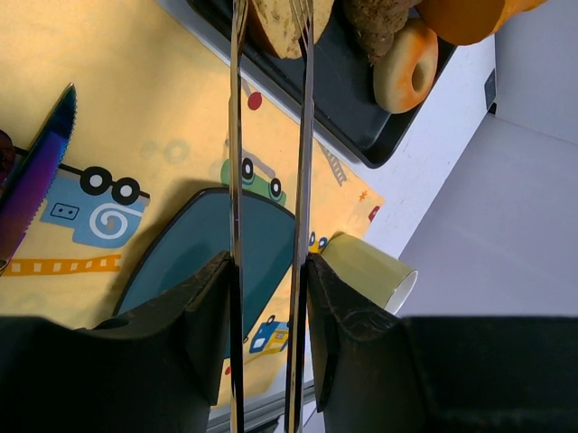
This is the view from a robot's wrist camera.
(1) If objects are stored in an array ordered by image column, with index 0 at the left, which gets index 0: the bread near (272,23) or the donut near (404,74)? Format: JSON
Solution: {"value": "the bread"}
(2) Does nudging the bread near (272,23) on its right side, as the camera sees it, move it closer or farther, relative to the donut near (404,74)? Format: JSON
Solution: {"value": "farther"}
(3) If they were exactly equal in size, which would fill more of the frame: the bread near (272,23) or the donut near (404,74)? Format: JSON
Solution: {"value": "the bread"}
